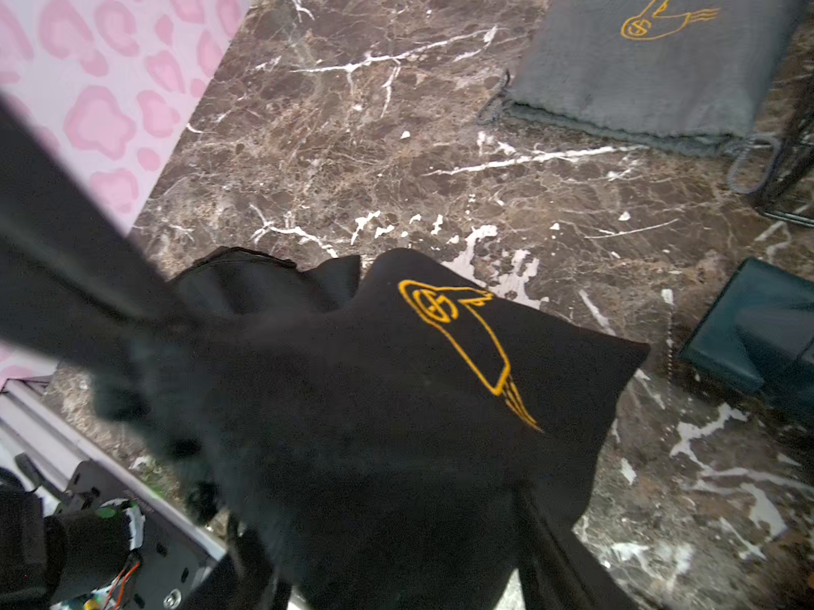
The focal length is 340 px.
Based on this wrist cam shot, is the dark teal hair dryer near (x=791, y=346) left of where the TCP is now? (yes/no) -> No
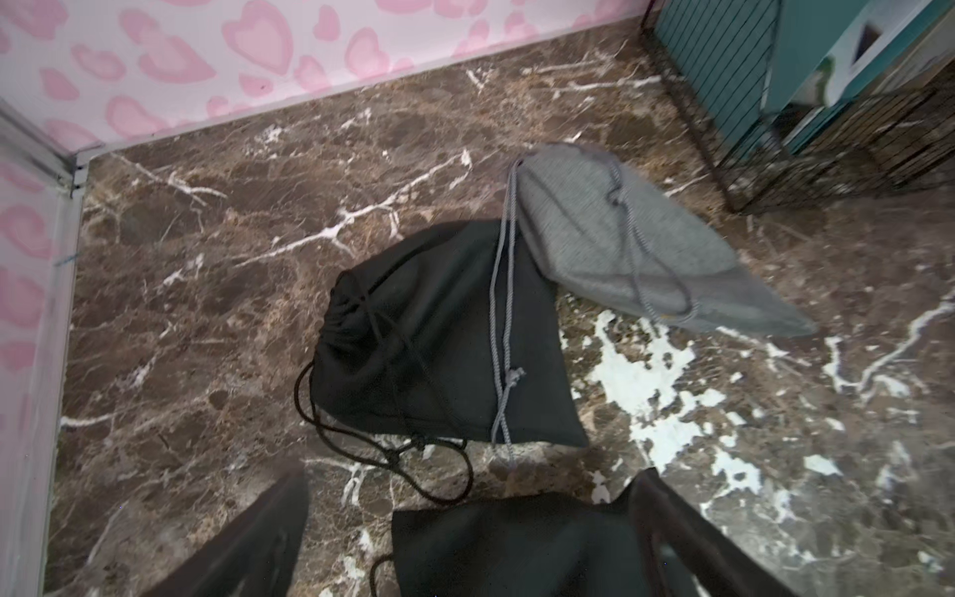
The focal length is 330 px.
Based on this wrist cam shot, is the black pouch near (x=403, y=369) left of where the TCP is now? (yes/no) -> Yes
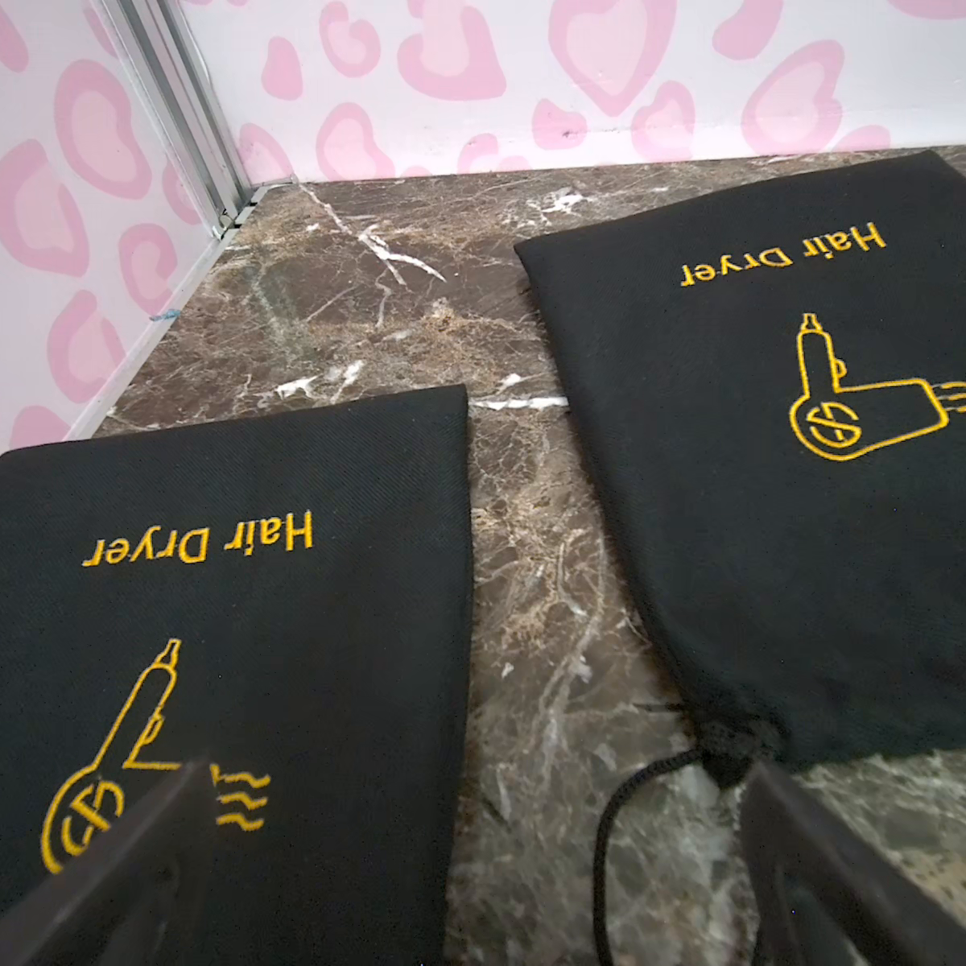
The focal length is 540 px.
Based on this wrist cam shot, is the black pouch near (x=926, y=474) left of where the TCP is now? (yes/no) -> No
